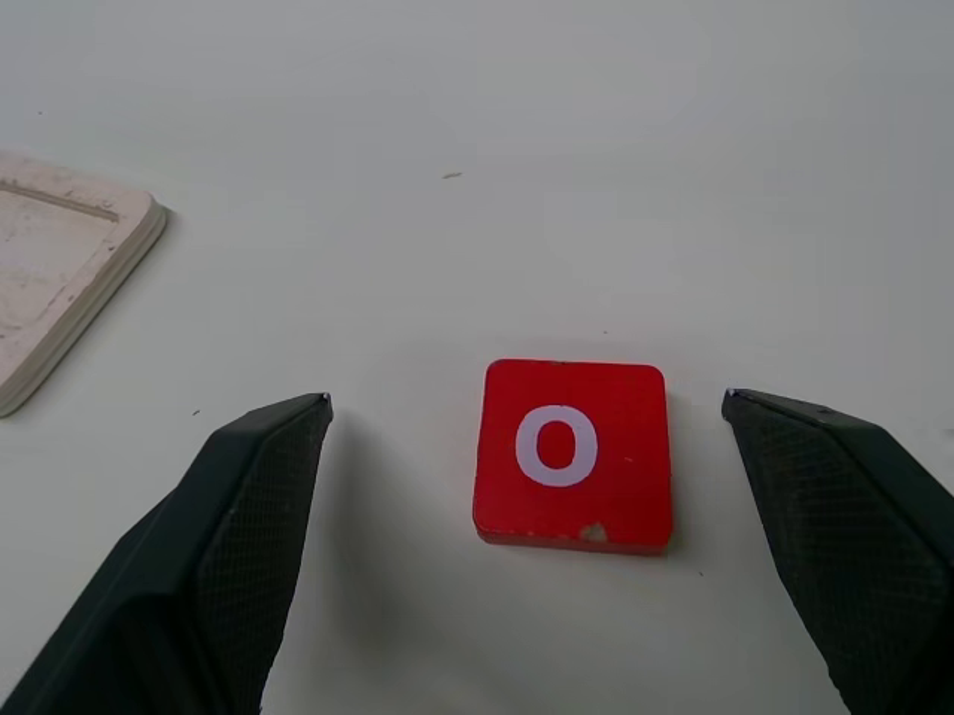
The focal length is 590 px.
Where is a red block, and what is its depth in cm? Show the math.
Pixel: (574, 432)
Endpoints: (478, 451), (667, 460)
Size in pixels = sqrt((667 - 478)**2 + (460 - 451)**2) = 189 px
Actual size ~ 3.2 cm
Distance = focal length * actual size / size in pixels = 590 * 3.2 / 189 = 10.0 cm
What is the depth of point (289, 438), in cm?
8.2
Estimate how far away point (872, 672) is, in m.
0.07
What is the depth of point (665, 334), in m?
0.12
